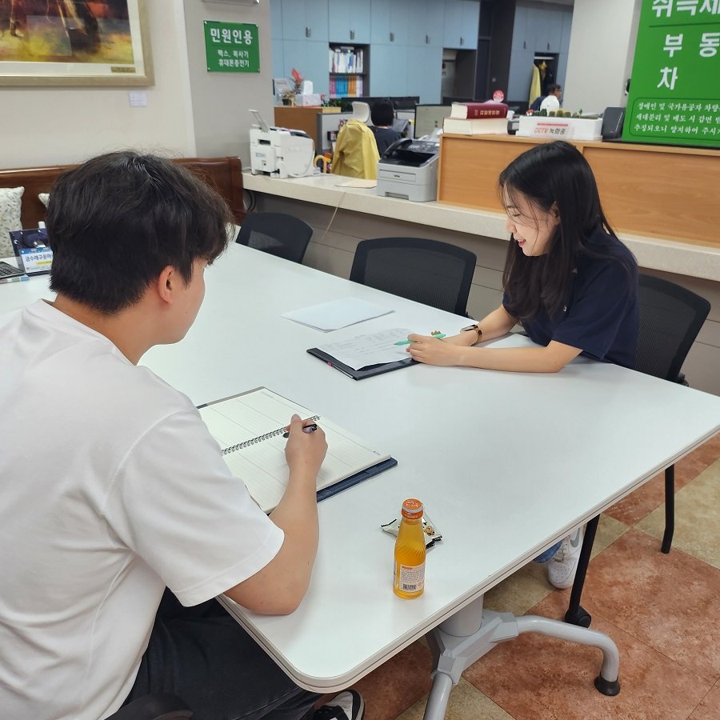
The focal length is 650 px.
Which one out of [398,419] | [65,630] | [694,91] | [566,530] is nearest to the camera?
[65,630]

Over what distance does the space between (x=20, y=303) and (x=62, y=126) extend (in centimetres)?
204

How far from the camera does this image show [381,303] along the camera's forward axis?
7.01 ft

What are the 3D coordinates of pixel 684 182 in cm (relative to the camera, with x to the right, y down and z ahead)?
(114, -62, 228)

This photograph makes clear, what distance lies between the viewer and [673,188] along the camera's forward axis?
2.32 m

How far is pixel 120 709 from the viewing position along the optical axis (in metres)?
0.79

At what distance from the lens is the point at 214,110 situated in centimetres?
414

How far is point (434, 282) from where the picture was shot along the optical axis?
2.23m

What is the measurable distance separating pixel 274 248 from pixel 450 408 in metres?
1.73

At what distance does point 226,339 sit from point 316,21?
770 centimetres

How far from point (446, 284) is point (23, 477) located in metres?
1.67

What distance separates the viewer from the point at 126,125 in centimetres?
391

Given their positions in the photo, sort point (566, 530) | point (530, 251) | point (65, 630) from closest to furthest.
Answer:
point (65, 630) < point (566, 530) < point (530, 251)

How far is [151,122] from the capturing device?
3.99 m

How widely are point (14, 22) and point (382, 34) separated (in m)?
6.59

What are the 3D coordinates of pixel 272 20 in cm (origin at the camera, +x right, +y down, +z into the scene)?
(-106, -412, 787)

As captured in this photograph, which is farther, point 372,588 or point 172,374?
point 172,374

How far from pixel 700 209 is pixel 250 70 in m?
3.00

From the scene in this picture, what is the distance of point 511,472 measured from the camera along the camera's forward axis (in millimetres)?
1174

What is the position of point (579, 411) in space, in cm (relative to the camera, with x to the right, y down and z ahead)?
(47, 11, 140)

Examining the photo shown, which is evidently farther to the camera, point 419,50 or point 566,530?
point 419,50

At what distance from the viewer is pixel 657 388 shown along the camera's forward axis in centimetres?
153
